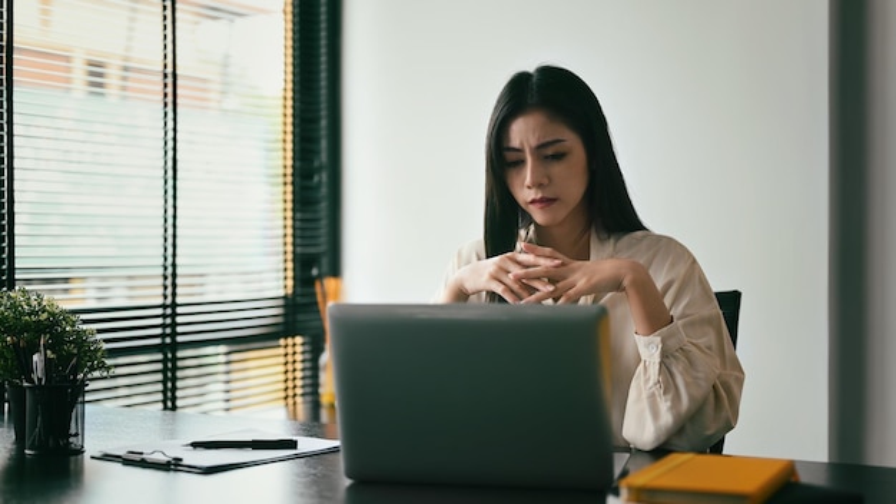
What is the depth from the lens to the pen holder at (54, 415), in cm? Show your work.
Opposite edges: (54, 385), (54, 455)
Actual span across the line of sight ≈ 12.5 cm
Span in the image = 455 - 385 = 70 px
Focal length ≈ 1100 px
Depth = focal length × actual span / span in the image = 1100 × 12.5 / 70 = 196.4 cm
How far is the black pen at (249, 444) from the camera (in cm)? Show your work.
Opposite edges: (186, 444), (298, 444)
Actual span across the line of sight ≈ 19.5 cm
Span in the image = 298 - 186 = 112 px
Depth = focal length × actual span / span in the image = 1100 × 19.5 / 112 = 191.5 cm
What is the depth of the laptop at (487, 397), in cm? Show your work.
Opposite edges: (336, 397), (608, 397)
Actual span across the line of sight ≈ 37.6 cm
Span in the image = 608 - 336 = 272 px
Depth = focal length × actual span / span in the image = 1100 × 37.6 / 272 = 152.1 cm
